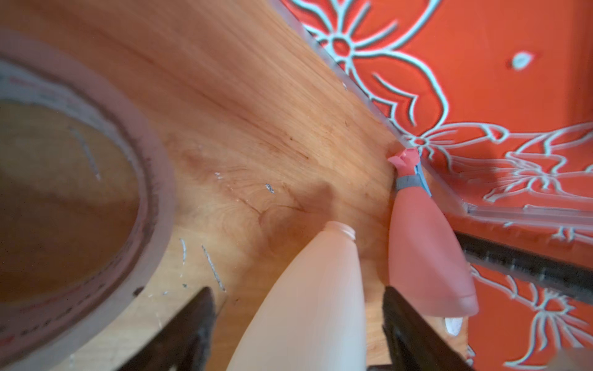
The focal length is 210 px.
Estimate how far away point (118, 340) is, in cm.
10.3
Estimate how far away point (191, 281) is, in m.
0.126
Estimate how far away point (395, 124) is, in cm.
33.3
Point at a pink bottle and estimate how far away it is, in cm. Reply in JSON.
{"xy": [429, 272], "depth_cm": 21.9}
